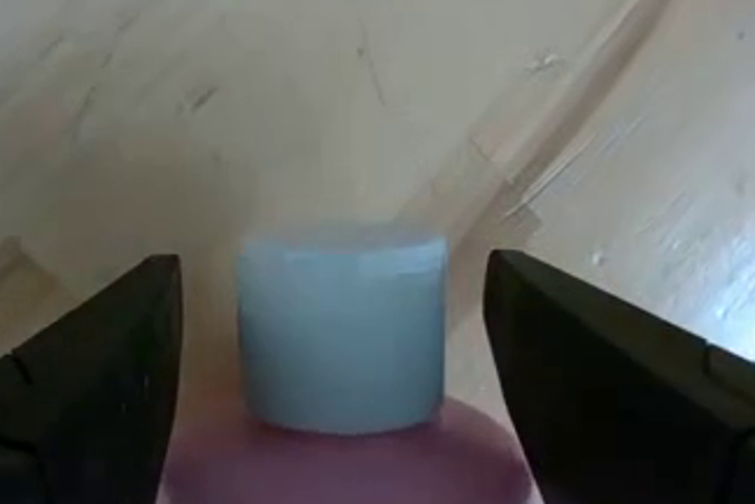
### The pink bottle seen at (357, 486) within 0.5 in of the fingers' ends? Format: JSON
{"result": false}

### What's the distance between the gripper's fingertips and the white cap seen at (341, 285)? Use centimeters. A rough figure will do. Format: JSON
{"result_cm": 1}

